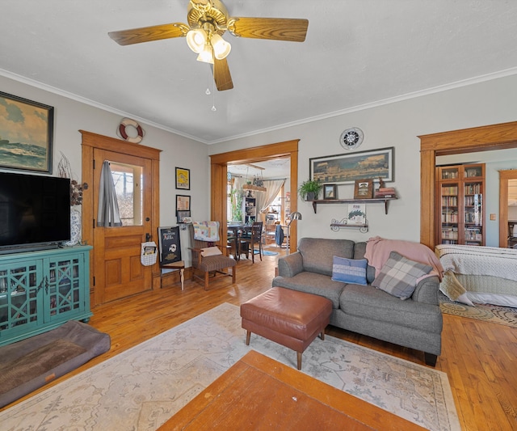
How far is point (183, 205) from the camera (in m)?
4.30
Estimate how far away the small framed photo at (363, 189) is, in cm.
308.6
